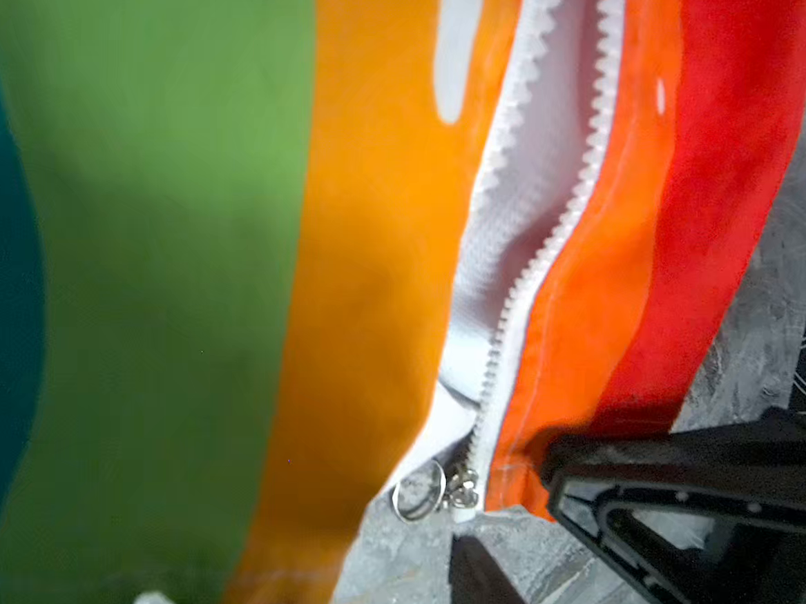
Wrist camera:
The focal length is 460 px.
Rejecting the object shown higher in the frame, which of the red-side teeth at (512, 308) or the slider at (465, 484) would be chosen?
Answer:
The slider
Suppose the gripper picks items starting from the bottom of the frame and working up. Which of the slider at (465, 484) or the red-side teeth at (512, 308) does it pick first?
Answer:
The slider
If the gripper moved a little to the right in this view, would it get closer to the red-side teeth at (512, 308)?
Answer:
Yes
